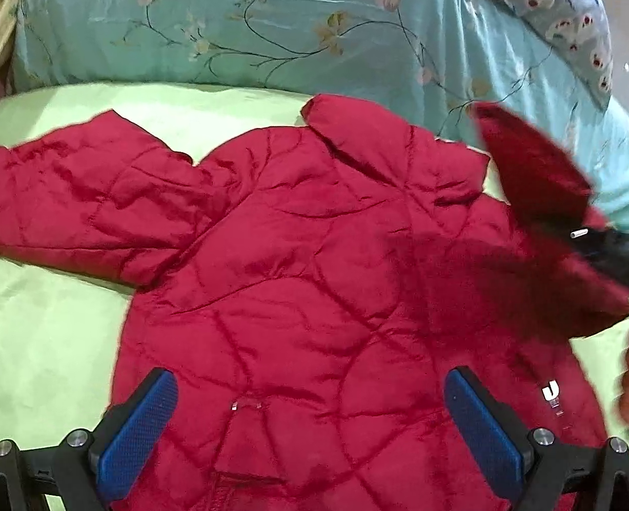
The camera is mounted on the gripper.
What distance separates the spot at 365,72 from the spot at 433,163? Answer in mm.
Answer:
173 mm
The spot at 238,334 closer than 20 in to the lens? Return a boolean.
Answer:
true
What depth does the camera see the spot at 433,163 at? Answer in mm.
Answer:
370 mm
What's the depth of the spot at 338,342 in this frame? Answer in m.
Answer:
0.216 m
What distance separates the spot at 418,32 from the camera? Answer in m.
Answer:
0.353 m
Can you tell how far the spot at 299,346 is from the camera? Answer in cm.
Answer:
20.6 cm
